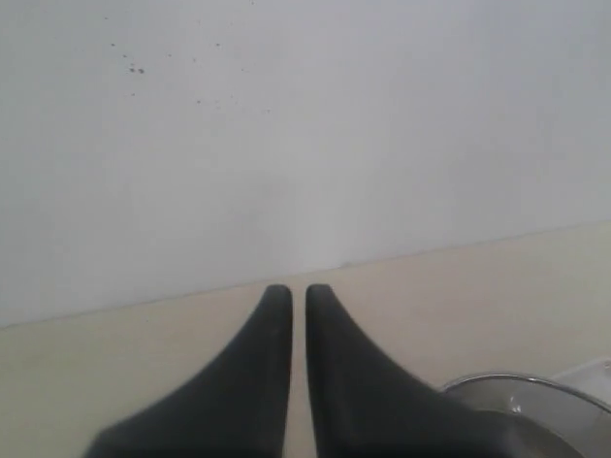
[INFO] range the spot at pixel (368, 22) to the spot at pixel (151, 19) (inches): 10.3
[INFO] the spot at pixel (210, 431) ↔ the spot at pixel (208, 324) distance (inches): 23.6
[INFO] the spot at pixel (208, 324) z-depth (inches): 25.3
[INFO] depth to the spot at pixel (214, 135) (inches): 23.6
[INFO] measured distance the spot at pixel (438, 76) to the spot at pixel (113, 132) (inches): 17.3
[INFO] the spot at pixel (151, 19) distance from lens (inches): 20.3
